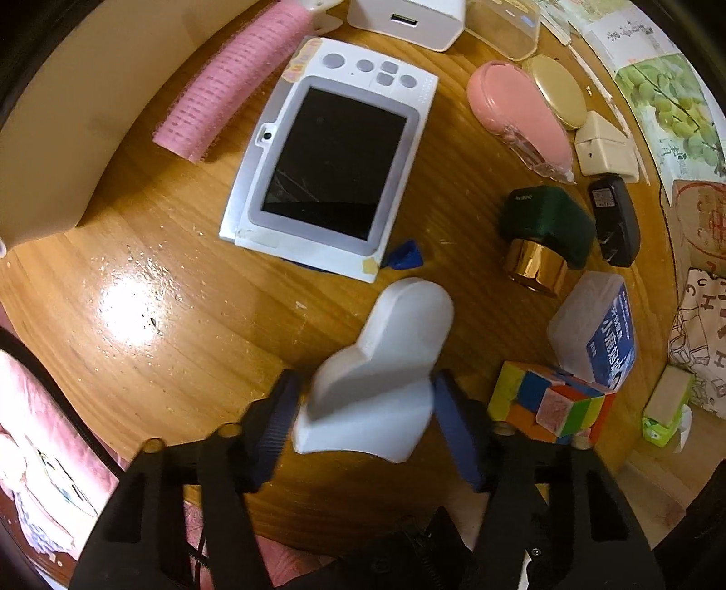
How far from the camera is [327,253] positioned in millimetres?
88

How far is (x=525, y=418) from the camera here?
11.5cm

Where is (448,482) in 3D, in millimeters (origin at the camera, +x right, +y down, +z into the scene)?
(59, 125, 160)

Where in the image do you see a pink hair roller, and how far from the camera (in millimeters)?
(227, 86), 70 millimeters

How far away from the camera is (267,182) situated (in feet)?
0.26

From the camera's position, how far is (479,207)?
11.9cm

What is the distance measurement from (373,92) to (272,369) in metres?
0.12

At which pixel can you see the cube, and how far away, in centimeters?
(551, 404), 9.9 centimeters

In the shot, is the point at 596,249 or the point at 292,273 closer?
the point at 292,273

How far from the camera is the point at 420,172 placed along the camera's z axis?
111 mm

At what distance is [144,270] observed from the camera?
0.10 meters

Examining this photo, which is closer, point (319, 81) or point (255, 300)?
point (319, 81)

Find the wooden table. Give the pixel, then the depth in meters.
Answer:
(173, 345), 0.108 meters

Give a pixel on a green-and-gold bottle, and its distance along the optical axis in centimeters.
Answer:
[545,227], 9.0 centimeters

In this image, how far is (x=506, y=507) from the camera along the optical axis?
1.66 inches

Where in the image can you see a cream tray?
(68, 114)

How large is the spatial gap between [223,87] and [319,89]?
3.7 cm

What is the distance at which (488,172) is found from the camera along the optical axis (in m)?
0.12

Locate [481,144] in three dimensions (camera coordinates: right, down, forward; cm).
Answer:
(5.8, -7.8, 11.3)

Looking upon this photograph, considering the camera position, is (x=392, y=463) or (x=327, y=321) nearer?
(x=327, y=321)

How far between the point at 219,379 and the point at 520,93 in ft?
0.67

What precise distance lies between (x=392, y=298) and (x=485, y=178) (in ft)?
0.25
